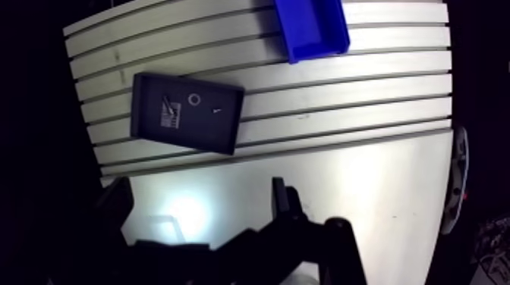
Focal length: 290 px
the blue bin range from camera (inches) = 19
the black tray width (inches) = 5
